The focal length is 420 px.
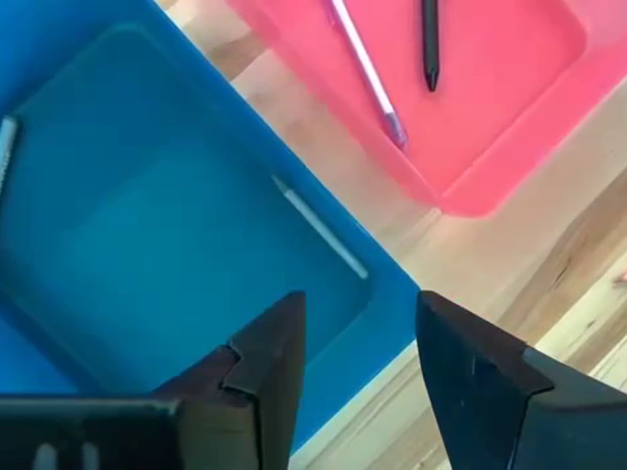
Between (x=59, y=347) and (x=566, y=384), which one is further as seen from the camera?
(x=59, y=347)

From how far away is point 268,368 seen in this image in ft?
0.214

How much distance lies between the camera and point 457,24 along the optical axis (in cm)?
27.6

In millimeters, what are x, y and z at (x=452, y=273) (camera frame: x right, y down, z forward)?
(94, 26, 282)

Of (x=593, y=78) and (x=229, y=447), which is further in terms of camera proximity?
(x=593, y=78)

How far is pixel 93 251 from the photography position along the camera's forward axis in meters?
0.266

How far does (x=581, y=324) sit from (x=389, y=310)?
14.7 centimetres

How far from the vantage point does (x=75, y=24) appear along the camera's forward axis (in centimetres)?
25.1

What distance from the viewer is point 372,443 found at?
0.281 metres

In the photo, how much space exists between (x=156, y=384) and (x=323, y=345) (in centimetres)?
10.9

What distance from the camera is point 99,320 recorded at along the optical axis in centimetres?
26.8

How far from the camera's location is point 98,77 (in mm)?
264

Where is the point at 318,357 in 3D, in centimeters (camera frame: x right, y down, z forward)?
(0.3, 8.0, 27.7)

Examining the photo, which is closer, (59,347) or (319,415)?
(319,415)

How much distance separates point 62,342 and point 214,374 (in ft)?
0.825

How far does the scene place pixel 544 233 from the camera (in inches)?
11.22

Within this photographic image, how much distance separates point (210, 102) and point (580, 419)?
0.856ft

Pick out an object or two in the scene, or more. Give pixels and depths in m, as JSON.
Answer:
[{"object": "black pen", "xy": [430, 47], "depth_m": 0.267}]
